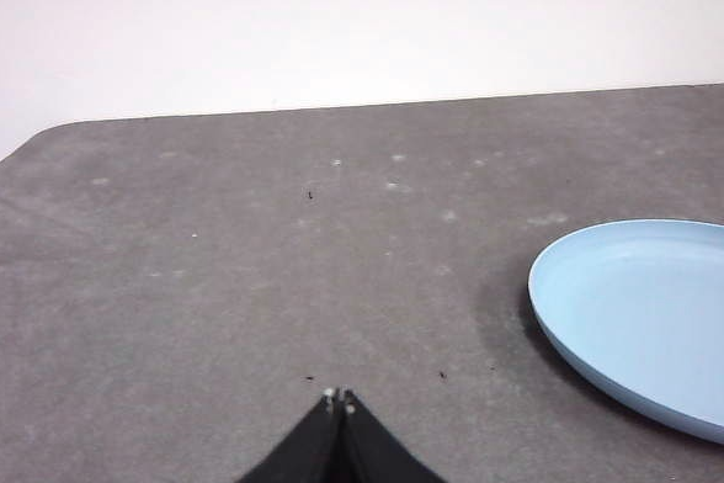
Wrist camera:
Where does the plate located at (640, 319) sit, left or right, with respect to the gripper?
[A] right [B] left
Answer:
A
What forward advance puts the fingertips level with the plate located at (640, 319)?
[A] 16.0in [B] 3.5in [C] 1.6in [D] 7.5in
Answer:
D
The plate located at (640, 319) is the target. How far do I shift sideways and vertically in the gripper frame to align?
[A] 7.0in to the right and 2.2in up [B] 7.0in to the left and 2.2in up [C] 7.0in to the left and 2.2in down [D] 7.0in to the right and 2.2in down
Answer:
D
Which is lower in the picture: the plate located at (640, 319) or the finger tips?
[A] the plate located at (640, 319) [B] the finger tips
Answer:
B
